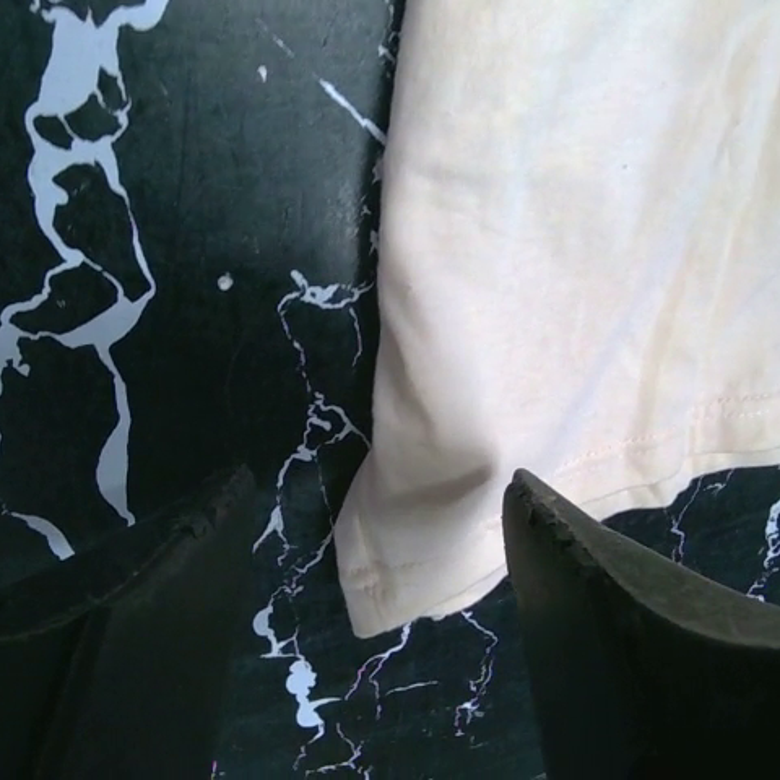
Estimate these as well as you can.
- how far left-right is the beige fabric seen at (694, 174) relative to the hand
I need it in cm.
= 7.2 right
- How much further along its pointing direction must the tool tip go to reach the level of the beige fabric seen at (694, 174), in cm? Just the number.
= 5.8
